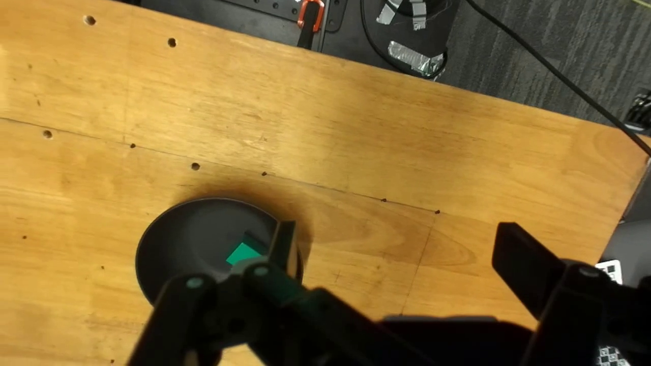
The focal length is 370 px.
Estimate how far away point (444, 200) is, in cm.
44.6
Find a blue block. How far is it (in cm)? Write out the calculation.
Position in the image: (243, 253)
Opposite edges: (234, 266), (252, 248)
Span in the image = √((252 - 234)² + (266 - 248)²) = 25 px
Actual span ≈ 3.1 cm
Depth = focal length × actual span / span in the image = 370 × 3.1 / 25 = 45.9 cm
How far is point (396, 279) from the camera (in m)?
0.479
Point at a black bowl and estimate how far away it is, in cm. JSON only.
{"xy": [183, 233], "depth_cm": 43.0}
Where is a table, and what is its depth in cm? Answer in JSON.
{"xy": [355, 137], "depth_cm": 41.9}
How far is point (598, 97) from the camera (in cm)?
128.0
